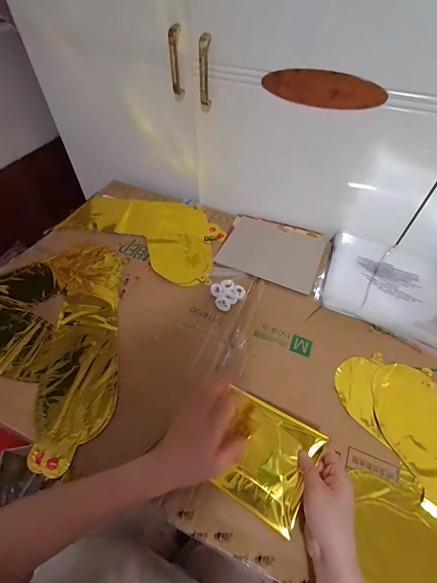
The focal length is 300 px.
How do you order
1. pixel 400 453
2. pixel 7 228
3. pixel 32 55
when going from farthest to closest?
pixel 7 228
pixel 32 55
pixel 400 453

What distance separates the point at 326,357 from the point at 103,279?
434 mm

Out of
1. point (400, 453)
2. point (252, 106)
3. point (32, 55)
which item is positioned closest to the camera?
point (400, 453)

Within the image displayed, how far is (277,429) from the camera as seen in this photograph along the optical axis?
0.395 meters

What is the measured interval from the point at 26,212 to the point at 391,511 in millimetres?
1189

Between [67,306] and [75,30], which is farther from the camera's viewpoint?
[75,30]

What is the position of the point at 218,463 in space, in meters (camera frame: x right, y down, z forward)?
(0.000, 0.210, 0.361)

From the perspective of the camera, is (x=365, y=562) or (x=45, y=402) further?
(x=45, y=402)

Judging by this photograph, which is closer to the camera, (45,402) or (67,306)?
(45,402)

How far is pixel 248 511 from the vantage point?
14.29 inches

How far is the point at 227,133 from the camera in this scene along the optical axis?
2.064 ft

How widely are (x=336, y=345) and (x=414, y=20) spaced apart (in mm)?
588

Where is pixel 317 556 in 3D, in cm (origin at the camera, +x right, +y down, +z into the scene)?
(10.1, 27.0, 30.0)

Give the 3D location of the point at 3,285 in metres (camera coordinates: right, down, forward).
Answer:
(-0.418, -0.012, 0.582)

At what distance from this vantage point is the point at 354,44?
56.0 cm

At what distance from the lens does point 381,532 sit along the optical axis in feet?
1.173

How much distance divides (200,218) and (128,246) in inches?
7.11

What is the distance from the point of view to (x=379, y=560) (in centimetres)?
34.6

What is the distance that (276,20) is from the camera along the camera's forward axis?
514 millimetres

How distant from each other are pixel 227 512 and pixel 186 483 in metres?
0.074

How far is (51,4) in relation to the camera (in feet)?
2.412

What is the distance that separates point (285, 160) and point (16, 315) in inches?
24.70

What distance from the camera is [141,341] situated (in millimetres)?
495
